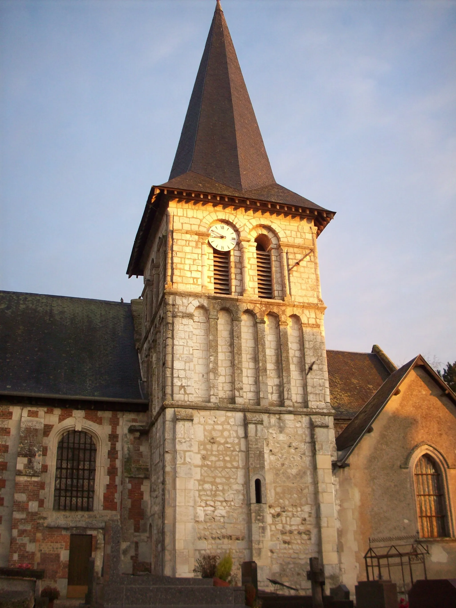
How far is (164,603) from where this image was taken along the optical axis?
12.7 m

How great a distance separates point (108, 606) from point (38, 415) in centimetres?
835

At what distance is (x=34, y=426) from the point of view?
19.0m

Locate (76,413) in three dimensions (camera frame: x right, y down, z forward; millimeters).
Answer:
(-4702, 3381, 19812)

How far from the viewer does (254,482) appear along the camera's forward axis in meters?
17.5

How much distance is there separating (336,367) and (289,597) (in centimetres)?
1256

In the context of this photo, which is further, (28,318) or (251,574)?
(28,318)

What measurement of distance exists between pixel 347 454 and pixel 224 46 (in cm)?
1694

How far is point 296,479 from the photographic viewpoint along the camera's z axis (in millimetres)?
17969

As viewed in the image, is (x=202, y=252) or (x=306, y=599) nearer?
(x=306, y=599)

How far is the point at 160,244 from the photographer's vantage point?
70.6ft

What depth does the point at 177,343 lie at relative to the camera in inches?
730

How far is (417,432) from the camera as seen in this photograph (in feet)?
64.3

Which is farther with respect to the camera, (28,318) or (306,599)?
(28,318)

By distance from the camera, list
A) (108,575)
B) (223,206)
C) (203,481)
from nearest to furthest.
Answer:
(108,575) → (203,481) → (223,206)

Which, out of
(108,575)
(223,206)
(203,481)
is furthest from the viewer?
(223,206)

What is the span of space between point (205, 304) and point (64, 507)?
7240 mm

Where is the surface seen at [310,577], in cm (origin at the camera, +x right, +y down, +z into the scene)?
(184, 615, 1436)

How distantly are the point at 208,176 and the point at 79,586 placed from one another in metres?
13.2

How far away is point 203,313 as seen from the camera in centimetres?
1933

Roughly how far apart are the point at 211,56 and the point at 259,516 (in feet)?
58.4

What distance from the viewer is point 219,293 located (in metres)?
19.9

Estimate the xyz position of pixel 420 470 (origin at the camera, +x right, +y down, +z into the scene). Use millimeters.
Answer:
(5819, 5060, 19375)
